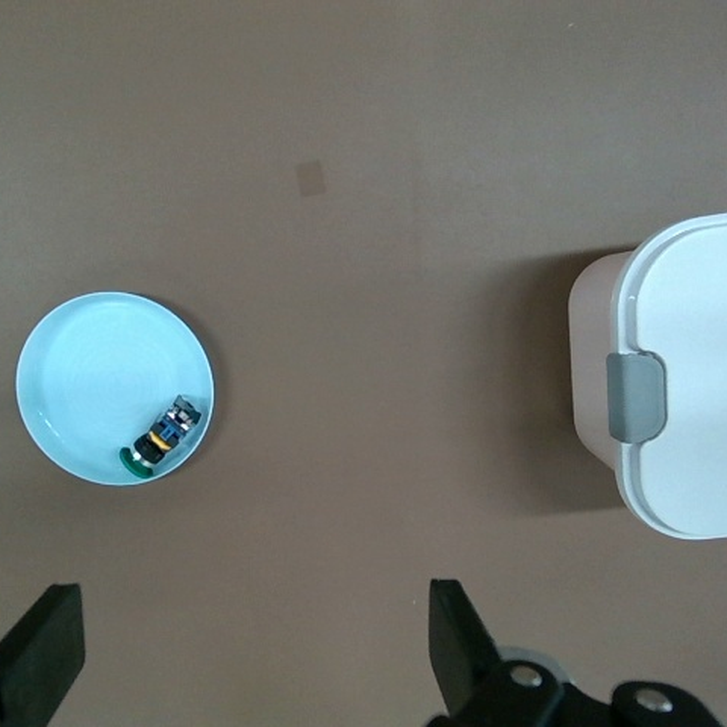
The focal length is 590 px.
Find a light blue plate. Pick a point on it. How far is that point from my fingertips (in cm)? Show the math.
Where the fingertips would meet: at (260, 591), depth ≈ 16.4 cm
Light blue plate: at (108, 359), depth ≈ 55.8 cm
Forward = object depth − fingertip depth = 55.8 − 16.4 = 39.4 cm
Right of the fingertips ≈ -16.9 cm
Down from the fingertips ≈ -7.2 cm
Total distance = √(forward² + right² + down²) = √(39.4² + (-16.9)² + (-7.2)²) = 43.5 cm
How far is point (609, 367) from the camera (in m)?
0.422
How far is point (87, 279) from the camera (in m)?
0.548
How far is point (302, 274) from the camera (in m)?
0.548
